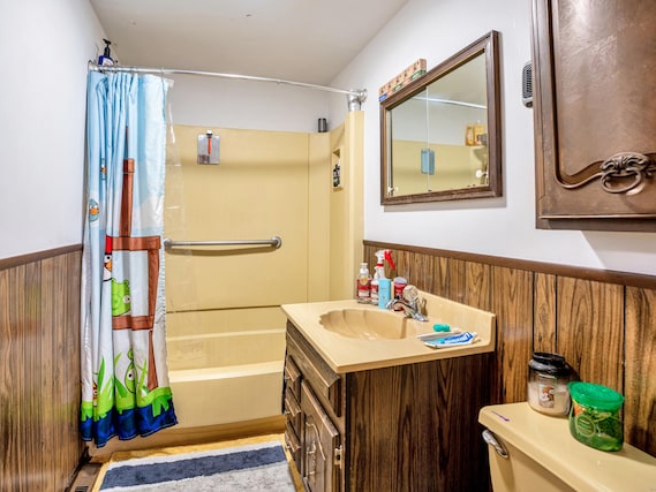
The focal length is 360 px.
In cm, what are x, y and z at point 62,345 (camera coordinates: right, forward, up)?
(-110, 149, -41)

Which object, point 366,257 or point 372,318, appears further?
point 366,257

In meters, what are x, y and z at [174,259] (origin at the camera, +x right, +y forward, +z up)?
(-0.86, 2.03, -0.08)

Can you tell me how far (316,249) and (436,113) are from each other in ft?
4.75

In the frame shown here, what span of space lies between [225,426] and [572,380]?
1.71 metres

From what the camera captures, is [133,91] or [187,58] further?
[187,58]

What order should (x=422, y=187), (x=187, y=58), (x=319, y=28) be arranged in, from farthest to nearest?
(x=187, y=58) > (x=319, y=28) > (x=422, y=187)

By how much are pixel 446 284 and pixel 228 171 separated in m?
1.76

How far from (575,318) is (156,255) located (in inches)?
68.0

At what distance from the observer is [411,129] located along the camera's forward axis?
163cm

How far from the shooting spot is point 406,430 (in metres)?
1.08

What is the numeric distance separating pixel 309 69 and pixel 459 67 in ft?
4.49

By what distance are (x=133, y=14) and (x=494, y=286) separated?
2.05 metres

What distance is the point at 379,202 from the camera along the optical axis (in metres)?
1.92

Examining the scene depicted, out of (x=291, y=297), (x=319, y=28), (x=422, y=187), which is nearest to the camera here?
(x=422, y=187)

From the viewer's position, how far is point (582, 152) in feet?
2.43

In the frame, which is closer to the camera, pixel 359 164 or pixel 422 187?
pixel 422 187

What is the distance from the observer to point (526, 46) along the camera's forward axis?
1071 mm

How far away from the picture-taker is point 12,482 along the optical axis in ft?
3.65

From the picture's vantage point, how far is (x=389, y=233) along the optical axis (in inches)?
72.7

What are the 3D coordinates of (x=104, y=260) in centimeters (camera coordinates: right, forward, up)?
(-105, 169, -7)

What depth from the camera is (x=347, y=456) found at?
103cm

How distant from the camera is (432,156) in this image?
1498 millimetres
